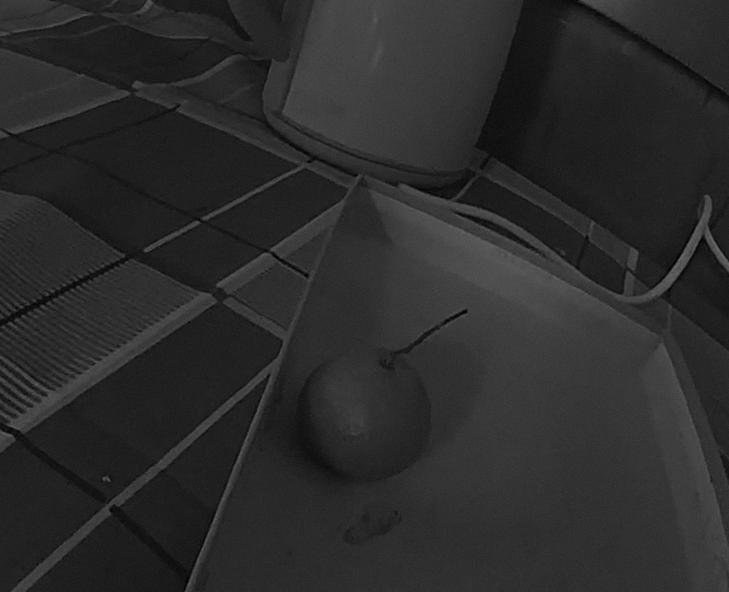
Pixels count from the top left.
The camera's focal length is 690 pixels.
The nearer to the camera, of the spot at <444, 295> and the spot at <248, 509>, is the spot at <248, 509>.
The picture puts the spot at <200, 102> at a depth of 42.7 centimetres.
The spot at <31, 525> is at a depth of 14.3 centimetres.
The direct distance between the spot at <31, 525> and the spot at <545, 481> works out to 17.6 centimetres.
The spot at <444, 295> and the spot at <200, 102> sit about 21.7 centimetres from each other.
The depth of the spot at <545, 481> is 23.8 centimetres.
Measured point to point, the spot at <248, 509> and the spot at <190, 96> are 33.2 centimetres apart.
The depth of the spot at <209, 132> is 39.1 centimetres.
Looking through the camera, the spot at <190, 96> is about 43.3 centimetres away.
